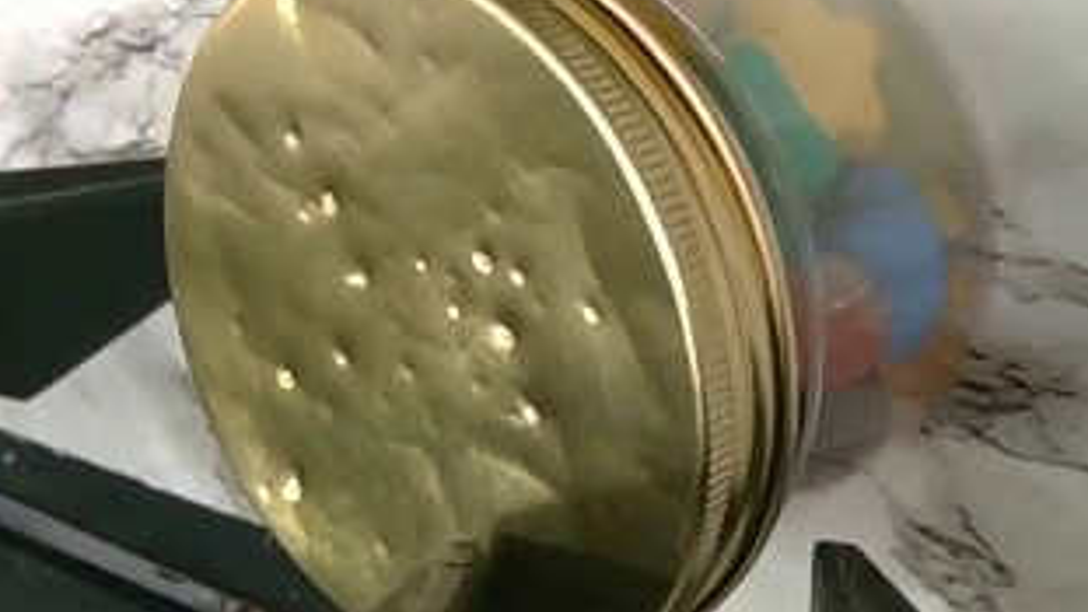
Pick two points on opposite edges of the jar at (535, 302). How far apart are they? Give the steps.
Real size ≈ 9.9 cm
Edges: (176, 302), (974, 302)
Size in pixels = 974 − 176 = 798 px
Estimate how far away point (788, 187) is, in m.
0.135
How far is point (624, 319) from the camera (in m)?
0.127
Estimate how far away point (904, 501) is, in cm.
19.6
